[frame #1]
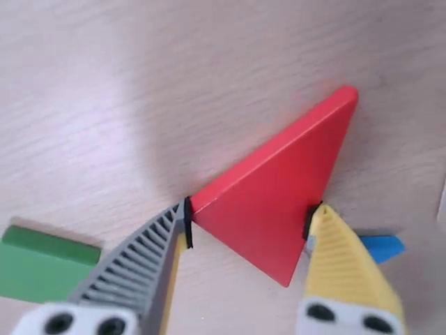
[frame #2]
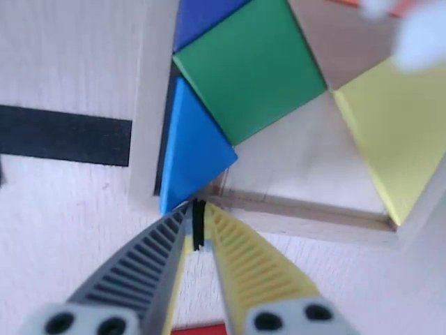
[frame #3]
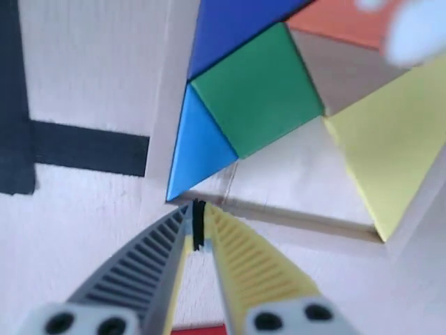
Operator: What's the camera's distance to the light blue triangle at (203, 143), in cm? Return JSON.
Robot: {"answer_cm": 12.1}
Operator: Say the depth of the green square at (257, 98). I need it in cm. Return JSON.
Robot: {"answer_cm": 11.2}
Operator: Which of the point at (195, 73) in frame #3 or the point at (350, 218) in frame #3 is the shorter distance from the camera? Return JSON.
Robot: {"answer": "point at (195, 73) in frame #3"}
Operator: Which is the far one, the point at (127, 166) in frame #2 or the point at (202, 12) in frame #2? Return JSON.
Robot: {"answer": "point at (127, 166) in frame #2"}
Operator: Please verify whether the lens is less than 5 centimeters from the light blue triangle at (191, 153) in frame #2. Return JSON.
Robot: {"answer": false}
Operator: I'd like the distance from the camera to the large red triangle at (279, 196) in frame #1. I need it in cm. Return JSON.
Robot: {"answer_cm": 11.3}
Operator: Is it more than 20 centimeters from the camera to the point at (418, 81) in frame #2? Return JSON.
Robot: {"answer": false}
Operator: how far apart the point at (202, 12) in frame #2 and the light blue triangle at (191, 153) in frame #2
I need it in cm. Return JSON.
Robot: {"answer_cm": 4.2}
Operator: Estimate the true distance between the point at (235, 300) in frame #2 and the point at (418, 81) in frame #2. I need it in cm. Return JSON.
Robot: {"answer_cm": 8.8}
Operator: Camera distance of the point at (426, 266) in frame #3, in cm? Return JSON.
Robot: {"answer_cm": 16.3}
